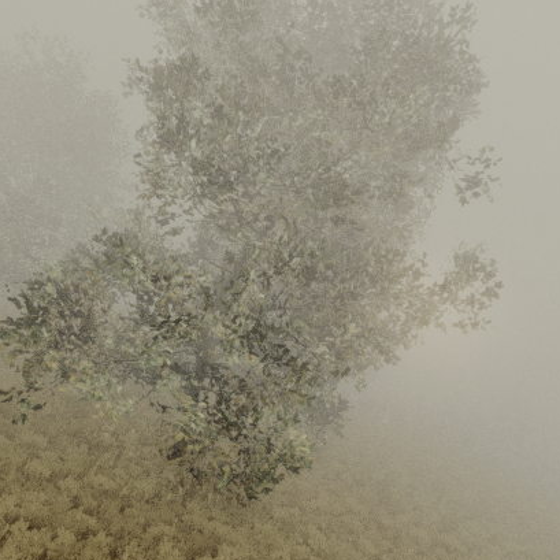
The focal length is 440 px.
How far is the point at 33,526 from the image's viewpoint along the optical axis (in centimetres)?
845

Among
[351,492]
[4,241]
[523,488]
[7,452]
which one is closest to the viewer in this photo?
[7,452]

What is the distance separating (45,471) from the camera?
957cm

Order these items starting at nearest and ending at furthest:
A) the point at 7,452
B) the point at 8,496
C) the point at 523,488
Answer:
the point at 8,496 → the point at 7,452 → the point at 523,488

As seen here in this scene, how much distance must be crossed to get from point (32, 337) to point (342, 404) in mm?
14452

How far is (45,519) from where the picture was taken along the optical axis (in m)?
8.20

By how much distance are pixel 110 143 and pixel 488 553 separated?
2817cm

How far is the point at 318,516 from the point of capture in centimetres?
1336

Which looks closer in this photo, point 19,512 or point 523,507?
point 19,512

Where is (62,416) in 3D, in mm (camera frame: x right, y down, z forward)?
(-7098, 4455, 13802)

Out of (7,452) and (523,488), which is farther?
(523,488)

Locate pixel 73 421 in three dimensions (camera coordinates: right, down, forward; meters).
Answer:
(-6.64, 4.52, 13.60)

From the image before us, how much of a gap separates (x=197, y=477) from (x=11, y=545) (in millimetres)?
4393

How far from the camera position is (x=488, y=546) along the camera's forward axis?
16.0 metres

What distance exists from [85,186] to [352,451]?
2402 centimetres

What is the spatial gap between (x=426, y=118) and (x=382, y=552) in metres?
11.7

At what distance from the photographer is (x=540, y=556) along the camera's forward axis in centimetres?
1757

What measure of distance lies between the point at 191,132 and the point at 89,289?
5077mm

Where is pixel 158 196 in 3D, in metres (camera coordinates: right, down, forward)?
(-2.95, -2.00, 10.46)

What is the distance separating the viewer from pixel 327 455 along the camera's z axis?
69.6ft

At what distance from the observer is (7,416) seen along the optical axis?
12435mm

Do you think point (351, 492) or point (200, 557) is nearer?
point (200, 557)
